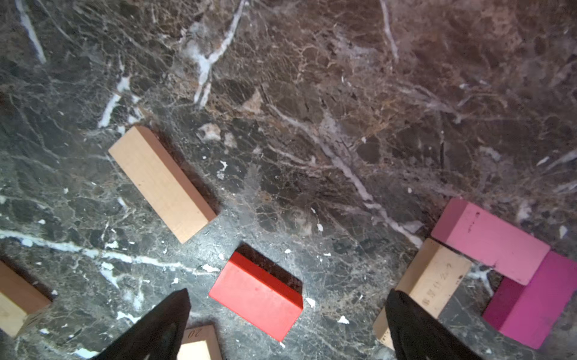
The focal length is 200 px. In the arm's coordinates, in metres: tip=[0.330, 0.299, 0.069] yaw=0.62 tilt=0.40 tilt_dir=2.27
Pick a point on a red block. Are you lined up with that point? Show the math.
Red block: pixel (245, 289)
Going straight down, the gripper lands at: (289, 253)
Gap right in the image ≈ -0.029 m
Gap up in the image ≈ -0.018 m
Image right, in the arm's axes = (cos(yaw), sin(yaw)) = (cos(0.62), sin(0.62)) = (0.814, 0.581)
Image up, in the arm's axes = (-sin(yaw), cos(yaw)) = (-0.581, 0.814)
Move = gap right × image right + gap up × image up = -0.029 × (0.814, 0.581) + (-0.018) × (-0.581, 0.814) = (-0.013, -0.032) m
New position = tip + move = (0.330, 0.299) + (-0.013, -0.032) = (0.317, 0.267) m
Distance to move = √((-0.013)² + (-0.032)²) = 0.035 m
Lined up (within 0.02 m)? 0.035 ≥ 0.02, so no
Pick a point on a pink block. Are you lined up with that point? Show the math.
Pink block: pixel (469, 229)
Going straight down, the gripper lands at: (289, 253)
Gap right in the image ≈ 0.114 m
Gap up in the image ≈ 0.023 m
Image right, in the arm's axes = (cos(yaw), sin(yaw)) = (cos(0.62), sin(0.62)) = (0.814, 0.581)
Image up, in the arm's axes = (-sin(yaw), cos(yaw)) = (-0.581, 0.814)
Move = gap right × image right + gap up × image up = 0.114 × (0.814, 0.581) + 0.023 × (-0.581, 0.814) = (0.079, 0.085) m
New position = tip + move = (0.330, 0.299) + (0.079, 0.085) = (0.409, 0.384) m
Distance to move = √(0.079² + 0.085²) = 0.116 m
Lined up (within 0.02 m)? 0.116 ≥ 0.02, so no
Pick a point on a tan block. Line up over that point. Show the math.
Tan block: pixel (171, 194)
Going straight down, the gripper lands at: (289, 253)
Gap right in the image ≈ -0.077 m
Gap up in the image ≈ 0.043 m
Image right, in the arm's axes = (cos(yaw), sin(yaw)) = (cos(0.62), sin(0.62)) = (0.814, 0.581)
Image up, in the arm's axes = (-sin(yaw), cos(yaw)) = (-0.581, 0.814)
Move = gap right × image right + gap up × image up = -0.077 × (0.814, 0.581) + 0.043 × (-0.581, 0.814) = (-0.088, -0.010) m
New position = tip + move = (0.330, 0.299) + (-0.088, -0.010) = (0.242, 0.289) m
Distance to move = √((-0.088)² + (-0.010)²) = 0.089 m
Lined up before moving (within 0.02 m)? 0.089 ≥ 0.02, so no
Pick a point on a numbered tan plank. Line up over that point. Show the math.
Numbered tan plank: pixel (199, 348)
Going straight down, the gripper lands at: (289, 253)
Gap right in the image ≈ -0.064 m
Gap up in the image ≈ -0.062 m
Image right, in the arm's axes = (cos(yaw), sin(yaw)) = (cos(0.62), sin(0.62)) = (0.814, 0.581)
Image up, in the arm's axes = (-sin(yaw), cos(yaw)) = (-0.581, 0.814)
Move = gap right × image right + gap up × image up = -0.064 × (0.814, 0.581) + (-0.062) × (-0.581, 0.814) = (-0.016, -0.088) m
New position = tip + move = (0.330, 0.299) + (-0.016, -0.088) = (0.314, 0.211) m
Distance to move = √((-0.016)² + (-0.088)²) = 0.089 m
Lined up before moving (within 0.02 m)? 0.089 ≥ 0.02, so no
